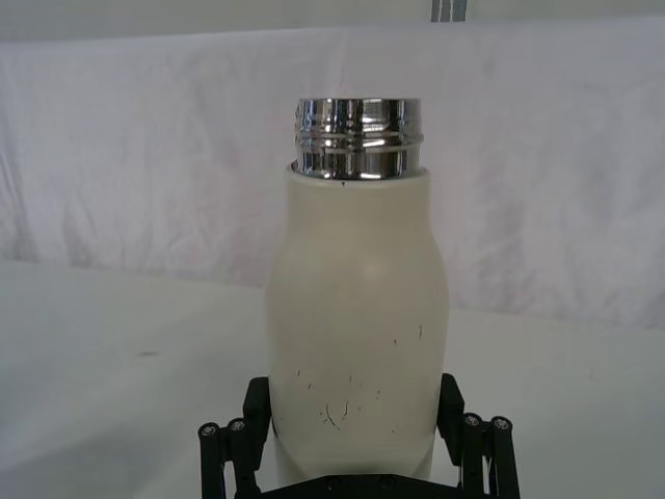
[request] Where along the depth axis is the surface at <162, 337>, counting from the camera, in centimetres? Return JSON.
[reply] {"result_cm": 41.6}
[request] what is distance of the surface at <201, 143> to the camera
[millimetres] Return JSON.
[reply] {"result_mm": 543}
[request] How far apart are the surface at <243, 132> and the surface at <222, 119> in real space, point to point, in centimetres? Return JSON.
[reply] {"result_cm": 3.3}
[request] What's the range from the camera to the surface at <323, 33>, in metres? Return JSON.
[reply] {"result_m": 0.467}
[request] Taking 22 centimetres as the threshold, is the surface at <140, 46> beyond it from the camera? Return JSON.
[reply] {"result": true}
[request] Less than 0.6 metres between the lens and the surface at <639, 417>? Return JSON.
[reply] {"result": true}
